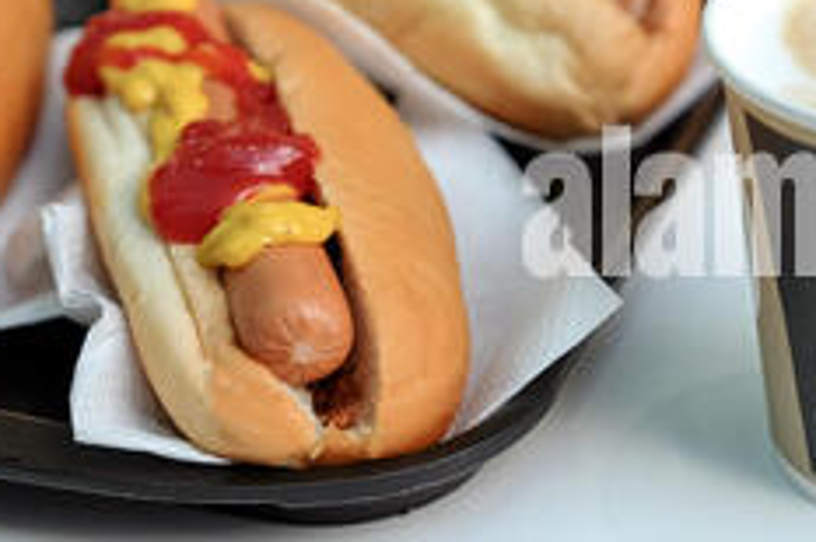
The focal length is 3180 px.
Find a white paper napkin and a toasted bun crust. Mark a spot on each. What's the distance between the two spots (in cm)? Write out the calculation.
White paper napkin: at (485, 264), depth ≈ 61.0 cm
Toasted bun crust: at (446, 1), depth ≈ 67.2 cm
Difference across the image ≈ 5.7 cm
Depth difference = 67.2 − 61.0 = 6.2 cm
Distance = √(difference across the image² + depth difference²) = √(5.7² + 6.2²) = 8.4 cm
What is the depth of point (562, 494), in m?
0.572
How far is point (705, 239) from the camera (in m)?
0.642
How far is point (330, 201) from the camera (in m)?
0.577
